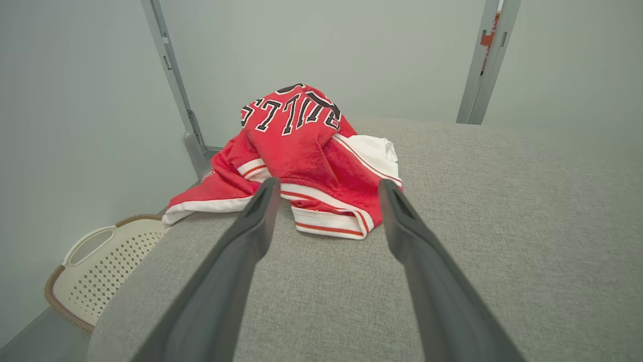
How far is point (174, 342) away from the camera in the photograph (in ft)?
0.167

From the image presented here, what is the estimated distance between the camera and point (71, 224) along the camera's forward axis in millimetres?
495

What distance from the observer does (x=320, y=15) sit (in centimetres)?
68.7

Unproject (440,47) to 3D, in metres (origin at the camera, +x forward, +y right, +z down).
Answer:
(0.654, 0.323, -0.339)

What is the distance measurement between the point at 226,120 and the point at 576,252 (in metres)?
1.010

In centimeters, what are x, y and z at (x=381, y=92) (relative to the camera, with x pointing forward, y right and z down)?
(75.9, 18.9, -25.0)

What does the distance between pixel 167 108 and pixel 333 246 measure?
0.654 metres

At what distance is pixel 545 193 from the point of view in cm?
26.6

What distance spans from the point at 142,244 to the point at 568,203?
804mm

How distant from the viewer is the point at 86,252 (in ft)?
1.697

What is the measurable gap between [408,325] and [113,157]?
67.9 cm

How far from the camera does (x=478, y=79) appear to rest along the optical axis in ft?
2.206

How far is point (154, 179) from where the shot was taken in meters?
0.657

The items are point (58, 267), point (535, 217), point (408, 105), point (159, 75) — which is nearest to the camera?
point (535, 217)

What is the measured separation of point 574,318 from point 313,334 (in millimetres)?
192

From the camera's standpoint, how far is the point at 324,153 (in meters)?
0.255

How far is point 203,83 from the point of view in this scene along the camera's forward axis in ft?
2.967

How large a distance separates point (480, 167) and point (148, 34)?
0.757m

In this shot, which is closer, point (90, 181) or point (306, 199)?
point (306, 199)

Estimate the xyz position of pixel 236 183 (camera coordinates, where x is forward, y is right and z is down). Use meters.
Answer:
(0.279, -0.096, 0.012)

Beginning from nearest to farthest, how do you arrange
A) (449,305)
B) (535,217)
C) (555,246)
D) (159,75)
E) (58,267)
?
(449,305)
(555,246)
(535,217)
(58,267)
(159,75)

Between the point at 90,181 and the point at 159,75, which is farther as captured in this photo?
the point at 159,75

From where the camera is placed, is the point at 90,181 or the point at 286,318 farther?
the point at 90,181
